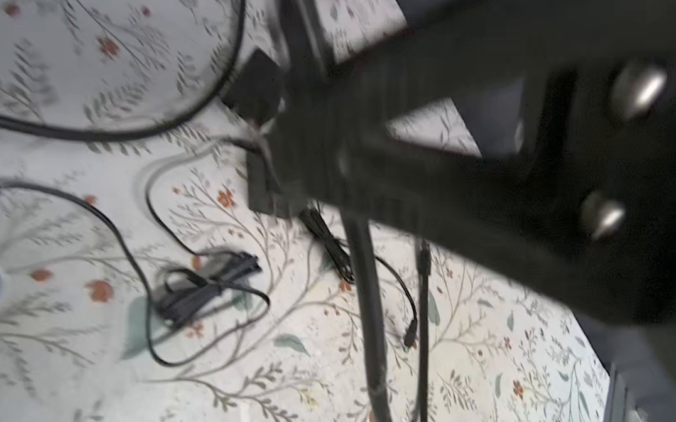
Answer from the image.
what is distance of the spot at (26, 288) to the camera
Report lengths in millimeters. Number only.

194

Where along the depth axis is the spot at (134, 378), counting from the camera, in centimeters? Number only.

20.4

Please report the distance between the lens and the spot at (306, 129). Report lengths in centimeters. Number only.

8.0

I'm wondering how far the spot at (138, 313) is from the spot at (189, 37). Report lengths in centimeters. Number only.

20.7

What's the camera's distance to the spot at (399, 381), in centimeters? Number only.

31.6

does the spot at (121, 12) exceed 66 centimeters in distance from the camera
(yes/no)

No.

